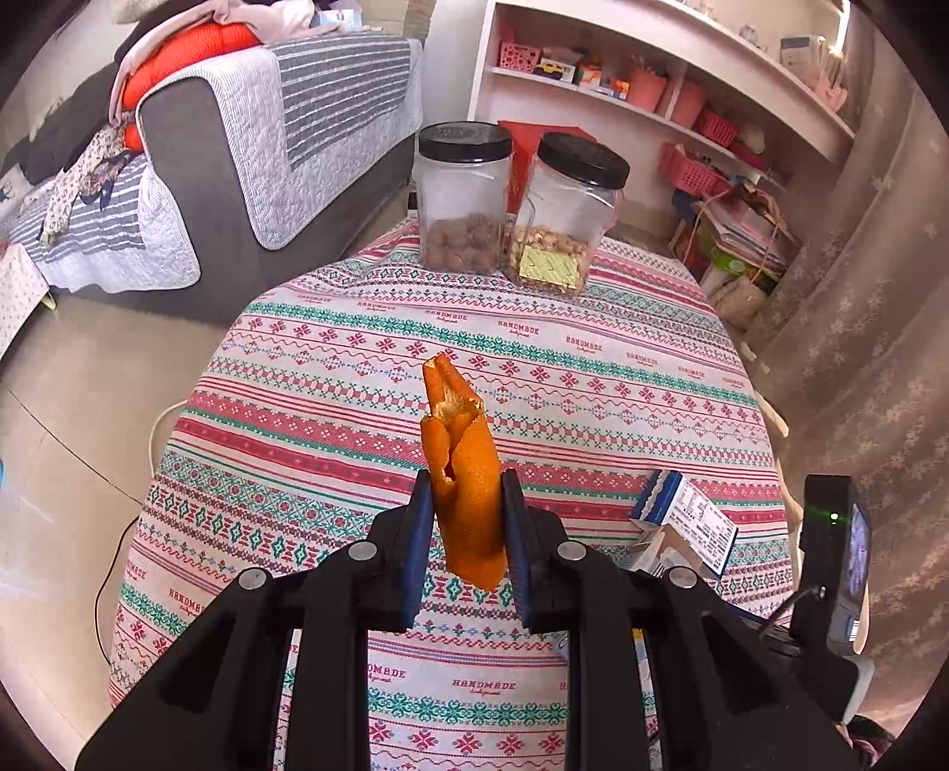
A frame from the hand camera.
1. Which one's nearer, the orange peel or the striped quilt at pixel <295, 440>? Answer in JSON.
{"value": "orange peel"}
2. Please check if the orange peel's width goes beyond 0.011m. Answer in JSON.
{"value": true}
